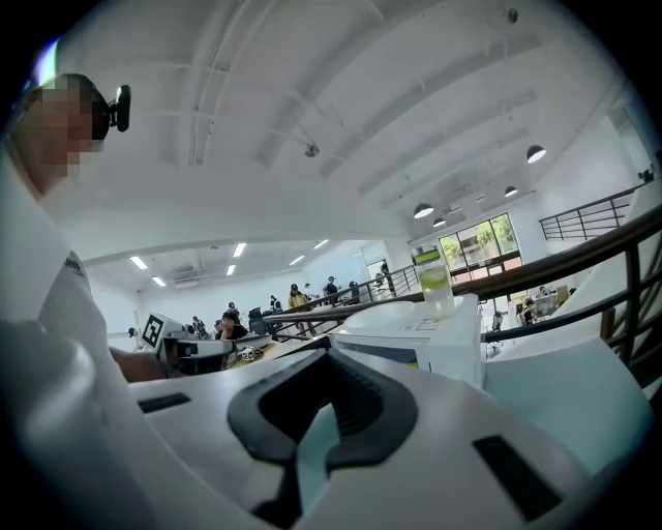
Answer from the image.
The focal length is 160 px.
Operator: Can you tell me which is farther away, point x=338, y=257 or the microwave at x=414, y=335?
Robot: point x=338, y=257
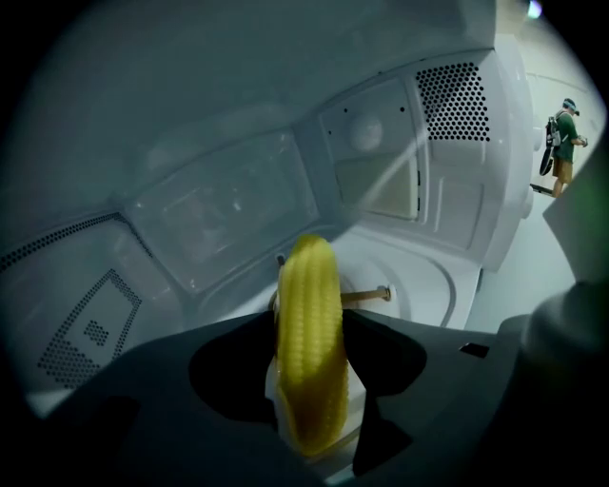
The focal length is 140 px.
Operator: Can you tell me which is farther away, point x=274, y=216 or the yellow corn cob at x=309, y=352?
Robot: point x=274, y=216
